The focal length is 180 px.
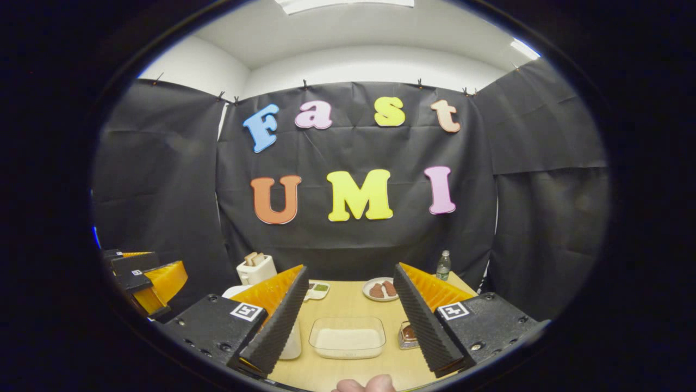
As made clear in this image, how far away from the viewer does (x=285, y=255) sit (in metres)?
0.949

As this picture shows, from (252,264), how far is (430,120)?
1456 mm

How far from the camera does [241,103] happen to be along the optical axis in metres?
0.873

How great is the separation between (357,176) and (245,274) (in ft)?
2.767

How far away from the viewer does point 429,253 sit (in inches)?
36.54

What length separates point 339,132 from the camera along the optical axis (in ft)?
3.293

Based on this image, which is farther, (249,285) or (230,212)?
(230,212)

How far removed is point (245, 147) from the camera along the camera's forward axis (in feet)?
2.988

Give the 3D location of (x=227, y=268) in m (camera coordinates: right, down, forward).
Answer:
(-0.761, 0.486, 0.808)

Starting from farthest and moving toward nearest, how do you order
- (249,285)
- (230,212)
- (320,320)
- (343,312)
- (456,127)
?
(456,127), (230,212), (249,285), (343,312), (320,320)

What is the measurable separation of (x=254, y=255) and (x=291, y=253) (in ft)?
0.821

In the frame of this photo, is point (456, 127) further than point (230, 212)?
Yes

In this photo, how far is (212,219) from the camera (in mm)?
808

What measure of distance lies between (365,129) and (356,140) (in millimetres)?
100

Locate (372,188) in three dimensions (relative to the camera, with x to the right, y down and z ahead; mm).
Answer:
(135, -75, 991)

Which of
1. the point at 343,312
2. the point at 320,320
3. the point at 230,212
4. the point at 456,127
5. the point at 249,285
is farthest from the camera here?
the point at 456,127

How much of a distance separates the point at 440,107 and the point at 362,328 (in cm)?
153.9

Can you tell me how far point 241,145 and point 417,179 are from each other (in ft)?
3.659

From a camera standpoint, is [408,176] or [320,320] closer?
[320,320]

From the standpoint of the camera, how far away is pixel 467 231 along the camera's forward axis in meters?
0.915

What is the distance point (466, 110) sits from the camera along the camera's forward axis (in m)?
0.962

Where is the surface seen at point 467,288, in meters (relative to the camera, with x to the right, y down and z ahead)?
(0.563, 0.477, 0.583)

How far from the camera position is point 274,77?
3.169 ft
